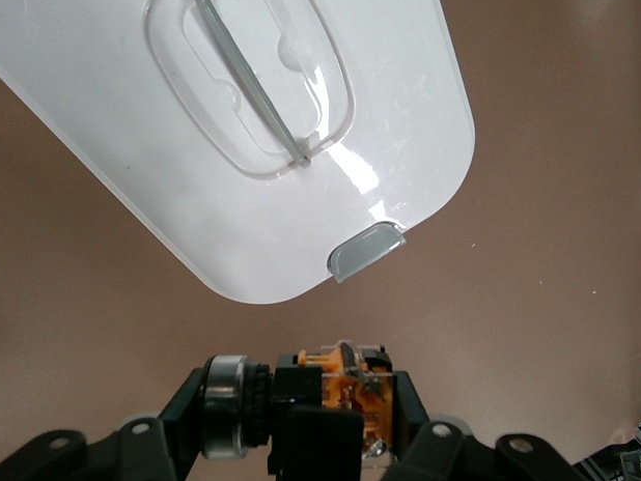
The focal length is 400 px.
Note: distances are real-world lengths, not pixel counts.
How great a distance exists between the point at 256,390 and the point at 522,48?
458mm

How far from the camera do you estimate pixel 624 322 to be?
29.18 inches

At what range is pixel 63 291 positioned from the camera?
43.7 cm

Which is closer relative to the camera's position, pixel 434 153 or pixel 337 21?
pixel 337 21

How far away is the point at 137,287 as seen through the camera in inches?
17.97

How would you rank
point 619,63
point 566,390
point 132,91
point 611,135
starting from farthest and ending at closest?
point 566,390 → point 611,135 → point 619,63 → point 132,91

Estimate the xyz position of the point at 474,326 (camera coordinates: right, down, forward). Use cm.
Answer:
(24.6, 13.7, 63.5)

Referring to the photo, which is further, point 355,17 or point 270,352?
point 270,352

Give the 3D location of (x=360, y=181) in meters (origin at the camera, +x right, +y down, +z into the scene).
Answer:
(0.029, -0.042, 0.292)

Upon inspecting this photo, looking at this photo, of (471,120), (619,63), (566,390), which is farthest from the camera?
(566,390)

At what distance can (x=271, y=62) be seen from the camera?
9.50 inches

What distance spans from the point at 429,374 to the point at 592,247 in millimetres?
327

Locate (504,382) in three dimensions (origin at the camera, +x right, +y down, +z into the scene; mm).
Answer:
(344, 265, 737)

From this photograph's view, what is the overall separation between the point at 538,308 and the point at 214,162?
1.986 ft

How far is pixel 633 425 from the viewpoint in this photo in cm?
97.5

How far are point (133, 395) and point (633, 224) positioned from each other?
2.545ft

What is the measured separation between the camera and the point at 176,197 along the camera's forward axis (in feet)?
0.882

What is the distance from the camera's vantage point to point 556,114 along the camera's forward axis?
481mm

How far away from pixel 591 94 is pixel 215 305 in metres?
0.523

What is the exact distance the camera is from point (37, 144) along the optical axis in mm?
365

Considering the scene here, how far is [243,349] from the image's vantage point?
541 millimetres

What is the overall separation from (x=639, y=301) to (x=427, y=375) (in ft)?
1.382

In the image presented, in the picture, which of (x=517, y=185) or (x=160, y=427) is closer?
(x=160, y=427)
